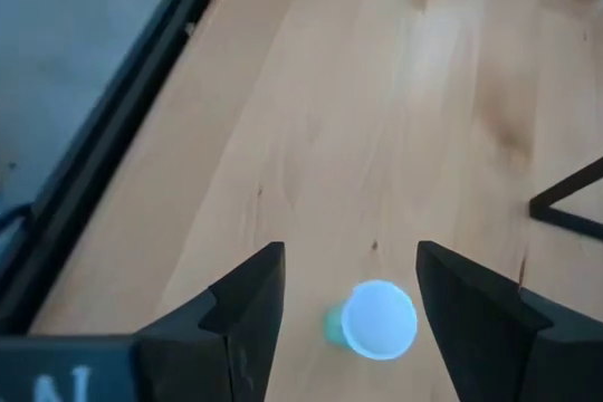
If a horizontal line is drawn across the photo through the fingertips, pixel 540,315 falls below it.
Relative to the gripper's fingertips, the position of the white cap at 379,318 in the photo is lower.
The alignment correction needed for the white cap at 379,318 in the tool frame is 9 mm to the right and 28 mm down.
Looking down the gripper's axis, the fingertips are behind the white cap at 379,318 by 9 mm.
